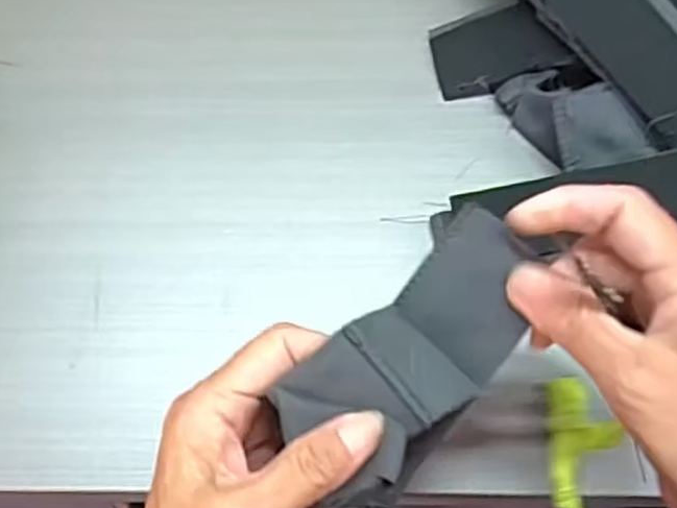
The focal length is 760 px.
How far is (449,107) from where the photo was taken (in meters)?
0.439

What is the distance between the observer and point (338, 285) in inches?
16.04

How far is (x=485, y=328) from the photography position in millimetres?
274

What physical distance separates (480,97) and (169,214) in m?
0.185

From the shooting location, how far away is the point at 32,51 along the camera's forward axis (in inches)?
18.74

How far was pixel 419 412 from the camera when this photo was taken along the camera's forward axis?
10.13 inches

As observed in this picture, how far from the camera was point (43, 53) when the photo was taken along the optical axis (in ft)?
1.562

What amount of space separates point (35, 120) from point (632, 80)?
327 millimetres

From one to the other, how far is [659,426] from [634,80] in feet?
0.704

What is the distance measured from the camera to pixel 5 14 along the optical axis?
48.6 centimetres

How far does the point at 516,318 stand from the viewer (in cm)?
27.2

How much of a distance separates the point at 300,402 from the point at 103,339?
184 millimetres

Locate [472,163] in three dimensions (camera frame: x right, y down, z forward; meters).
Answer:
(0.074, -0.047, 0.426)

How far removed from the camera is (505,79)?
43.1 centimetres

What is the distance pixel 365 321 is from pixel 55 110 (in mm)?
280

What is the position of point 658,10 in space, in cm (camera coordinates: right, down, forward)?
(16.2, -11.9, 40.2)

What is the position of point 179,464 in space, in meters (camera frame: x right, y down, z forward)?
(-0.052, 0.070, 0.245)

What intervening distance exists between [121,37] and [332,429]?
322 millimetres
